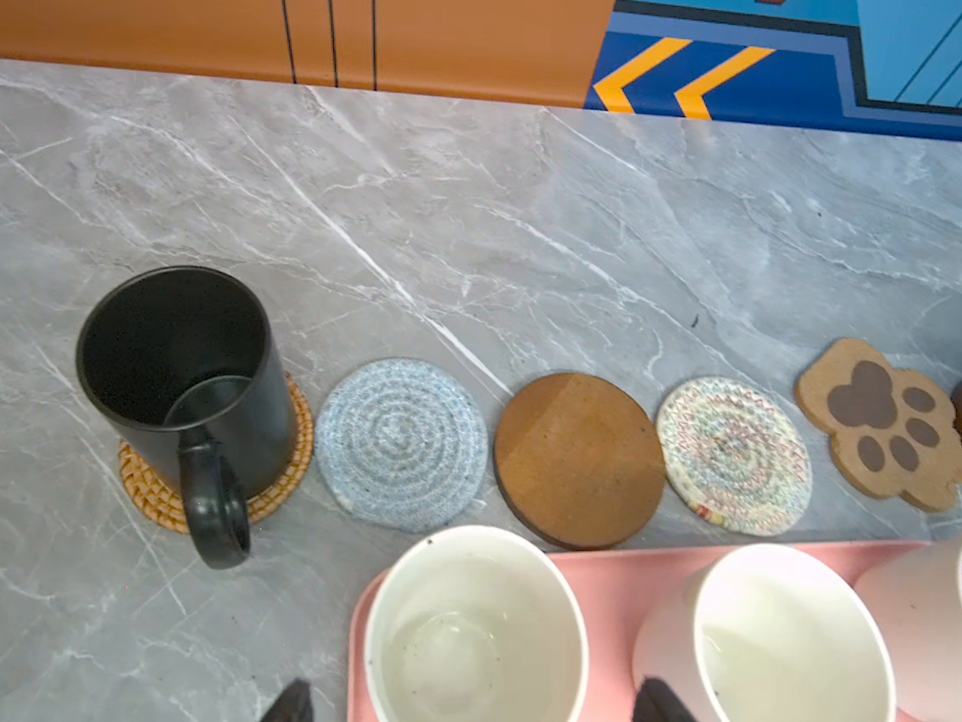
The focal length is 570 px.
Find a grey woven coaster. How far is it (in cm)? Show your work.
Location: (403, 445)
Edge pixels: (317, 422), (485, 462)
Span in the image = √((485 - 317)² + (462 - 422)²) = 173 px
True span ≈ 10.5 cm
Distance = focal length · true span / span in the image = 570 · 10.5 / 173 = 34.6 cm
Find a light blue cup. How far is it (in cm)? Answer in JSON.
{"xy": [476, 629], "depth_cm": 30.4}
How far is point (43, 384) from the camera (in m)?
0.34
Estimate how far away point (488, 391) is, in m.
0.38
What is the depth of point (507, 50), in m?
0.51
